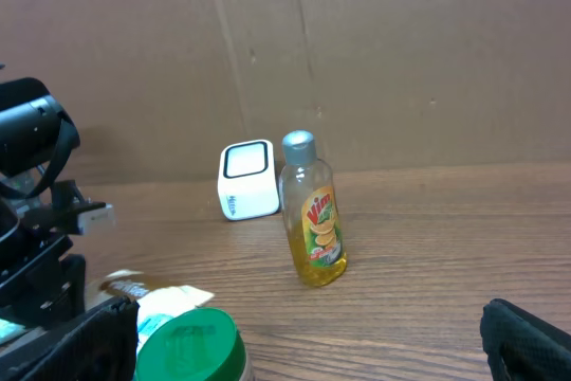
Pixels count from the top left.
Q1. Test: the yellow bottle width greater than 7 centimeters?
A1. no

Q2. please estimate depth for the yellow bottle
No need to be exact.
A2. It's roughly 33 centimeters from the lens.

Q3. Roughly how long would you say the yellow bottle is? No need to be exact.
A3. It's about 17 centimeters long.

